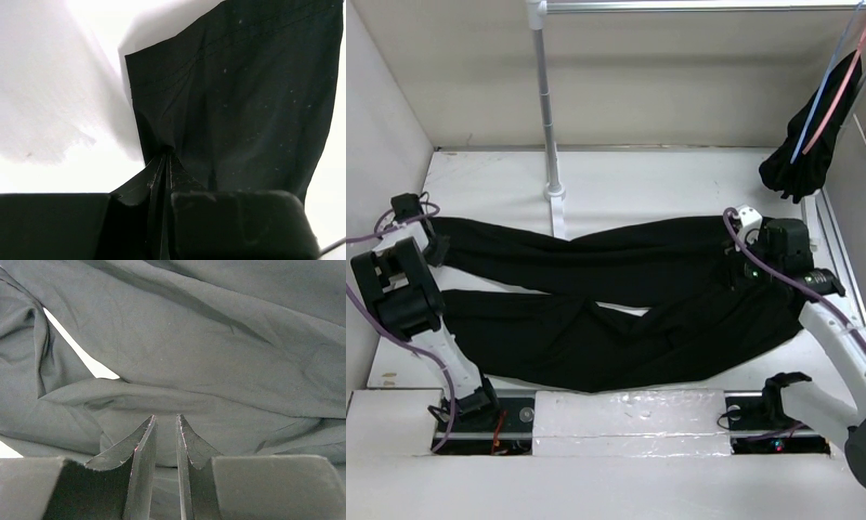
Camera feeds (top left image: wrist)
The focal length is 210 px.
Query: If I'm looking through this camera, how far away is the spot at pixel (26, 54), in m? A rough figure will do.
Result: 0.11 m
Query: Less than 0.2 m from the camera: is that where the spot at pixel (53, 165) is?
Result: yes
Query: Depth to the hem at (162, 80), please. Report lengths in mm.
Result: 126 mm
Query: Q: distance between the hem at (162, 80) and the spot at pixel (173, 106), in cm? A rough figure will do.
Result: 2 cm
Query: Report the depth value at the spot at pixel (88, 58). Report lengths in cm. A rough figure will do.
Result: 11 cm
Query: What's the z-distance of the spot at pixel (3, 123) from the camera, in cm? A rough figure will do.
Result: 12 cm
